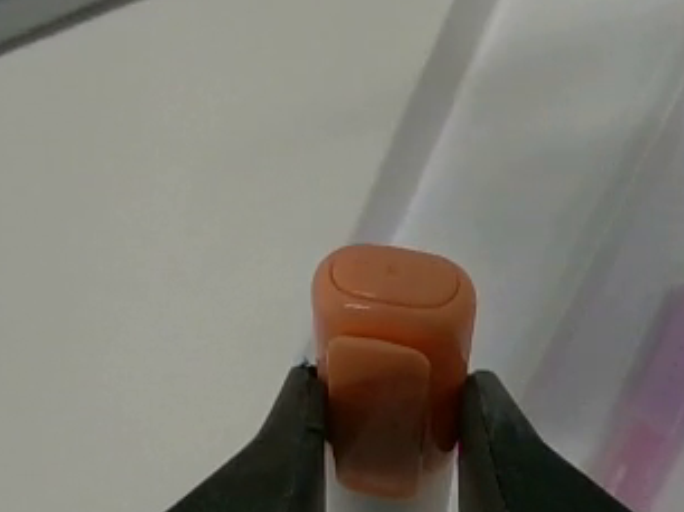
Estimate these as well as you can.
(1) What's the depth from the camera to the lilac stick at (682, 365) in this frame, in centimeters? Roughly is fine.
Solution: About 29 centimeters.
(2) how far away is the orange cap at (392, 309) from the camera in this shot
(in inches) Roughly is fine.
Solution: About 5 inches.
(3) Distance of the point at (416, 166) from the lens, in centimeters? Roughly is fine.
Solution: About 33 centimeters.
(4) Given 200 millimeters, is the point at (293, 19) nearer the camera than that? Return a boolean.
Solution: False
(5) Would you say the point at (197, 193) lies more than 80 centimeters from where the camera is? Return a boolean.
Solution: False
